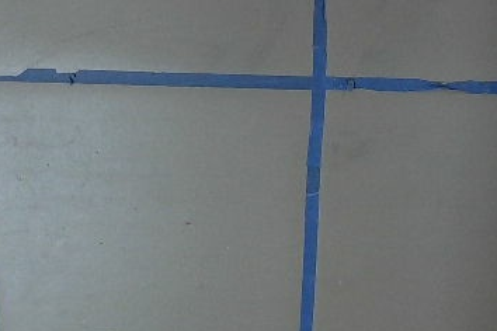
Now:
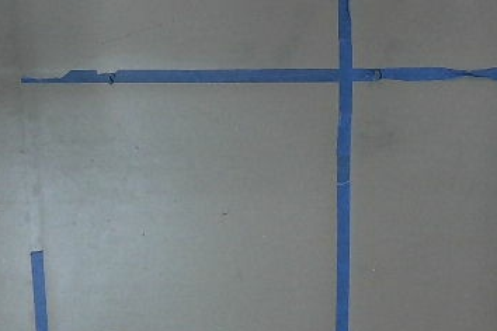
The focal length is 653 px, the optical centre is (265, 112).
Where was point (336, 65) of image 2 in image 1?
[309, 72]
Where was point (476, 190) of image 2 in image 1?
[446, 203]
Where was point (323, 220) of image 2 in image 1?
[290, 232]
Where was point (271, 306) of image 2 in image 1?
[234, 319]
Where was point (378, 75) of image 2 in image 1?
[352, 84]
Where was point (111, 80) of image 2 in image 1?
[71, 80]
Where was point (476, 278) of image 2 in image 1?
[443, 293]
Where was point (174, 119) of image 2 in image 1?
[138, 124]
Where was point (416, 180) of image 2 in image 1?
[386, 192]
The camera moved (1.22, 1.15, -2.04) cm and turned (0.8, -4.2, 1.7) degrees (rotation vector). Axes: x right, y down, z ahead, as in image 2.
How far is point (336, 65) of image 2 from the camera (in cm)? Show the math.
Match in image 1: (309, 72)
Lens distortion: small
Corrected for the turn = (309, 72) rotated by (-0.8, 4.2, -1.7) degrees = (356, 79)
Parallax in x = 356 − 336 = 20 px
Pixels from centre = 356 − 265 = 91 px
Depth = (focal length × move right − pixels from centre × move ahead) ÷ parallax = (653 × 1.22 − 91 × (-2.04)) ÷ 20 = (796.66 − (-185.64)) ÷ 20 = 982.3 ÷ 20 = 49.1 cm
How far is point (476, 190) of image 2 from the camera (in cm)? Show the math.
Match in image 1: (446, 203)
Lens distortion: small
Corrected for the turn = (446, 203) rotated by (-0.8, 4.2, -1.7) degrees = (502, 208)
Parallax in x = 502 − 476 = 26 px
Pixels from centre = 502 − 265 = 237 px
Depth = (focal length × move right − pixels from centre × move ahead) ÷ parallax = (653 × 1.22 − 237 × (-2.04)) ÷ 26 = (796.66 − (-483.48)) ÷ 26 = 1280.14 ÷ 26 = 49.2 cm
